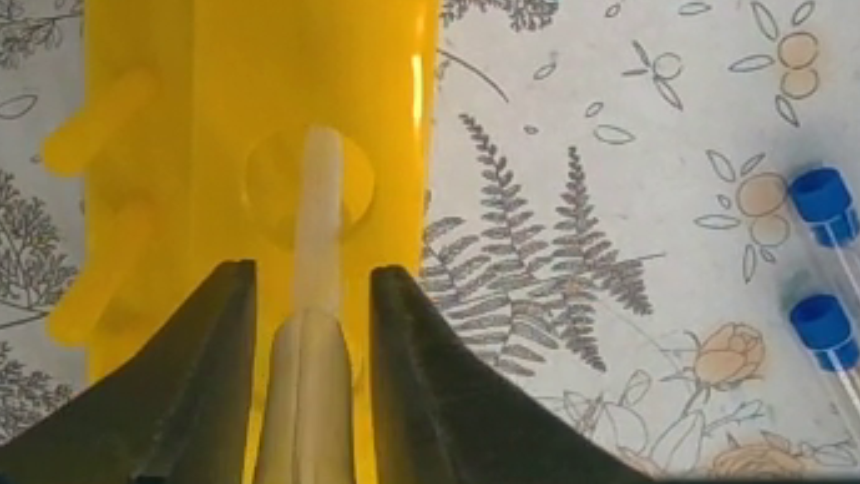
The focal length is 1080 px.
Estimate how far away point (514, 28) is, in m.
0.26
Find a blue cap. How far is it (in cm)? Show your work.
Position in the image: (818, 188)
Edge pixels: (810, 170), (840, 244)
Span in the image = sqrt((840 - 810)^2 + (244 - 170)^2) = 80 px
Real span ≈ 1.9 cm
Distance = focal length * real span / span in the image = 1080 * 1.9 / 80 = 25.6 cm
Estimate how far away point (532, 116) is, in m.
0.26
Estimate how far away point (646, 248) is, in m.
0.27
